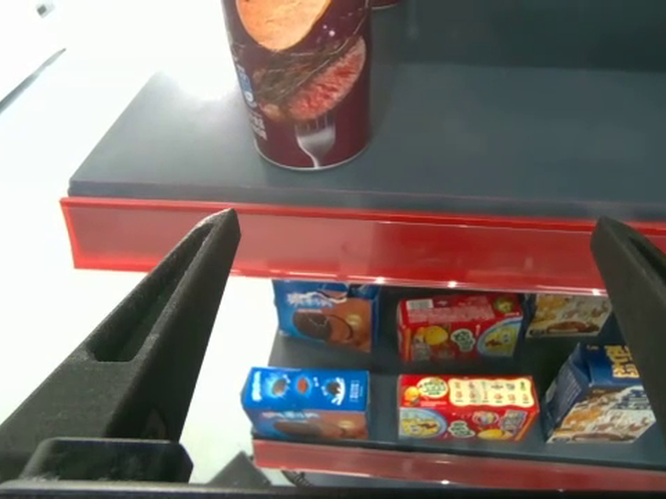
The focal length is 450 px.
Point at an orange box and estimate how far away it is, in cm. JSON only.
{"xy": [459, 408], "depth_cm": 47.3}
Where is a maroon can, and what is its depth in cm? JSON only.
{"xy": [300, 39], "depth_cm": 18.9}
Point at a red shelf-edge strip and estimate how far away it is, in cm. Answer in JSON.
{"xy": [436, 250], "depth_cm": 22.7}
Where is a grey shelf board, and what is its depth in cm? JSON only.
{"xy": [568, 108], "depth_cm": 26.9}
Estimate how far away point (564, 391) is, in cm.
47.9
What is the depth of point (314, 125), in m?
0.22
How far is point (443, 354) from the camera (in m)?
0.58
